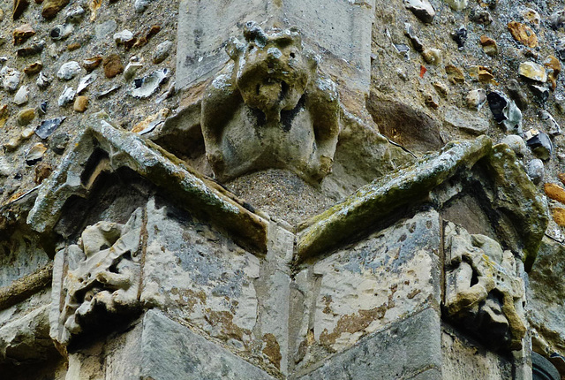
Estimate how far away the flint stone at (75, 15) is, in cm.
1123.4
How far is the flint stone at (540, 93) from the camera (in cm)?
1039.8
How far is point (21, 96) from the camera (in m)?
10.930
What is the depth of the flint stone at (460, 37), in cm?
1042.2
